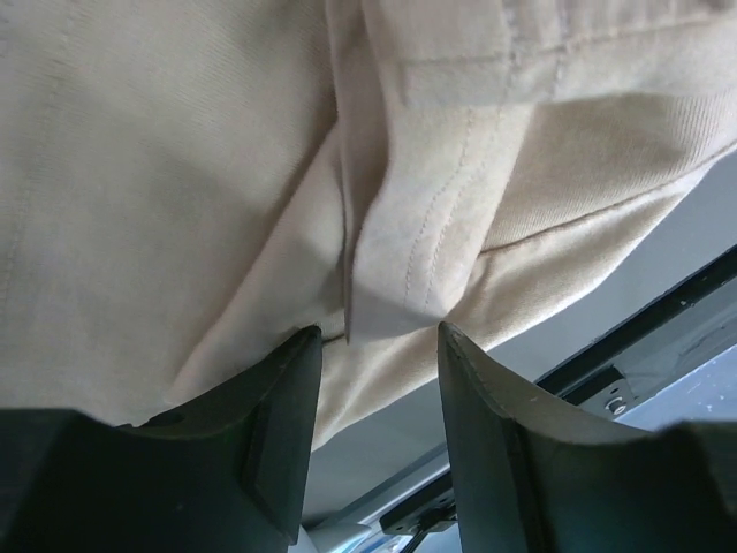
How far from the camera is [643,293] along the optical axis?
0.232 m

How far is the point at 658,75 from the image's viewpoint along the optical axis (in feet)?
0.200

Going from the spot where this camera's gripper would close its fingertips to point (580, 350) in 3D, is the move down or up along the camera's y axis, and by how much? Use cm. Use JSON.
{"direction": "down", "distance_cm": 2.4}

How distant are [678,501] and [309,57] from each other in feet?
0.264

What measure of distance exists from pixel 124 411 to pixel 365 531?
0.707 ft

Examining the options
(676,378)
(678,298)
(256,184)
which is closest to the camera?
(256,184)

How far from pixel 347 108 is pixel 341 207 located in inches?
0.92

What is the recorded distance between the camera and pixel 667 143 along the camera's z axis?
9.7 cm

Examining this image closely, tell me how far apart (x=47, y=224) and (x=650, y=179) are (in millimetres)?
128

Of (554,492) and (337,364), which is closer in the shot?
(554,492)

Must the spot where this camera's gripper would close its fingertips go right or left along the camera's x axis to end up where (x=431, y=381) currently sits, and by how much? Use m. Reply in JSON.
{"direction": "right", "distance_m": 0.025}

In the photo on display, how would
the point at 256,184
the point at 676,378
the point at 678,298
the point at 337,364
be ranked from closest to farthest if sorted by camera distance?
the point at 256,184, the point at 337,364, the point at 678,298, the point at 676,378

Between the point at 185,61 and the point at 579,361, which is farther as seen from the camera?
the point at 579,361

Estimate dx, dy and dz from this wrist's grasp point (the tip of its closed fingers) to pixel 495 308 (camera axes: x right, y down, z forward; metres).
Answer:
(0.039, -0.009, 0.001)

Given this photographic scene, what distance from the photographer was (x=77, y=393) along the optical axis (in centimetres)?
10.7

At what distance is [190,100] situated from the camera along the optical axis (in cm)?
7.5

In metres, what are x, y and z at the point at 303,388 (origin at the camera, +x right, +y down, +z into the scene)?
(-0.019, 0.029, 0.118)

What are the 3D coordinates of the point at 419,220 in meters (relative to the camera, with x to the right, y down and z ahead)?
(0.011, -0.013, 0.106)

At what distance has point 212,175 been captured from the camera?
85 millimetres

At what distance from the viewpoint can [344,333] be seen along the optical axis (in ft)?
0.465

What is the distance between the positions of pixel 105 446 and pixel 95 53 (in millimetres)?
57

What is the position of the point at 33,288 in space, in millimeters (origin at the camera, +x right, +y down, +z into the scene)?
(-64, 2, 84)

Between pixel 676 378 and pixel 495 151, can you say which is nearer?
pixel 495 151

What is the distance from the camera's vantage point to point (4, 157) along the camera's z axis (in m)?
0.069

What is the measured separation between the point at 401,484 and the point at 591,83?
0.291 meters

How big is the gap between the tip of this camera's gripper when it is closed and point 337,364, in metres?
0.020

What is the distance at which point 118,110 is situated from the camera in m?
0.071
